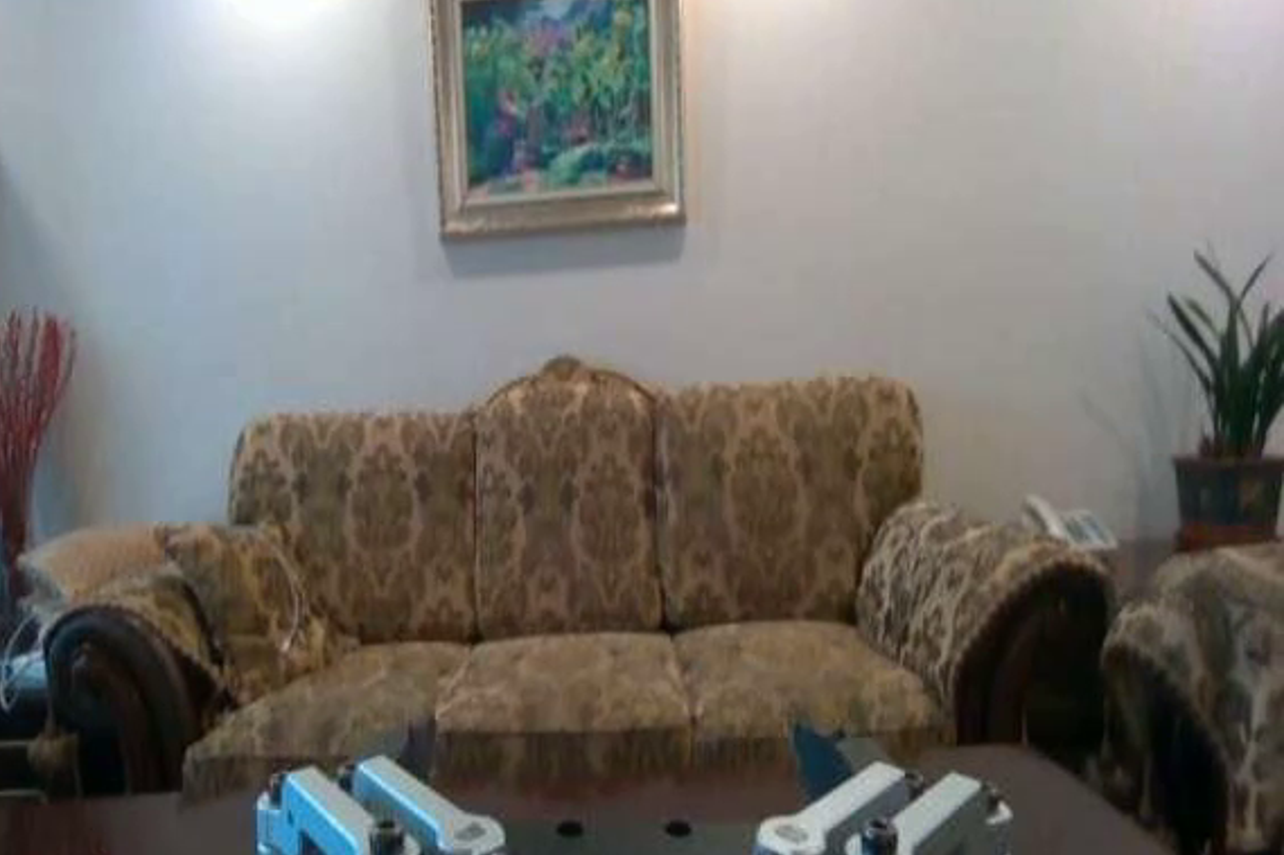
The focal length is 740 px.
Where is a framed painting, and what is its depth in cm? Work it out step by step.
Position in the image: (553, 43)
Endpoints: (437, 96), (680, 82)
Size in pixels = √((680 - 437)² + (96 - 82)²) = 243 px
Real size ≈ 77.0 cm
Distance from the camera = focal length · real size / size in pixels = 740 · 77.0 / 243 = 234.5 cm
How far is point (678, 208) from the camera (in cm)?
230.3
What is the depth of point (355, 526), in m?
2.124
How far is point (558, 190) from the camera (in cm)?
234.6
